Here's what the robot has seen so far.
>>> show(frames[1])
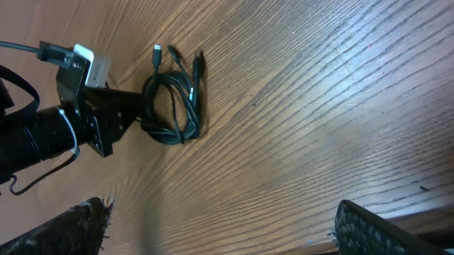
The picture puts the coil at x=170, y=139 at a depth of 35.8 cm.
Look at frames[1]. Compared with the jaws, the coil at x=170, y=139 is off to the left.
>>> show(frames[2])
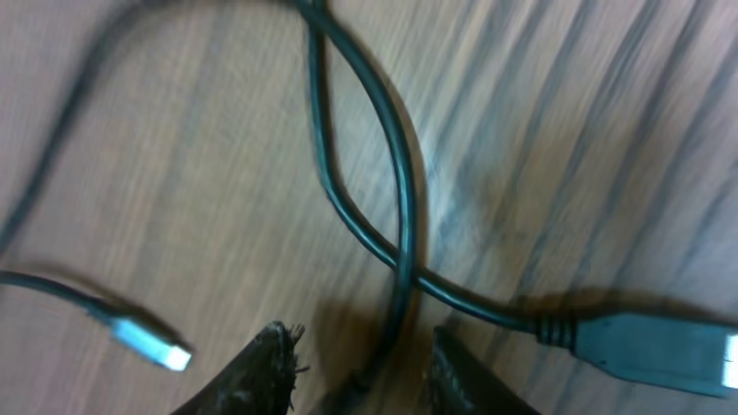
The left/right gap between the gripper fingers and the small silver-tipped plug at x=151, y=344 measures 7.7 cm to the left.
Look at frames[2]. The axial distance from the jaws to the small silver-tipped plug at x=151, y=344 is 2.8 cm.
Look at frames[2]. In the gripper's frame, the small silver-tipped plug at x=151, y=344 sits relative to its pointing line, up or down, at 2.9 cm down.
